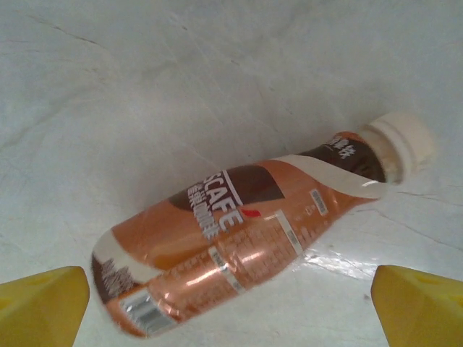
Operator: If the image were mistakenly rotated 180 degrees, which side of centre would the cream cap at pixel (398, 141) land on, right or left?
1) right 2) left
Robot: 2) left
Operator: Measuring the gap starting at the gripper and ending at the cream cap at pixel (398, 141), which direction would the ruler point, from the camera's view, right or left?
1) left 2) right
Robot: 2) right
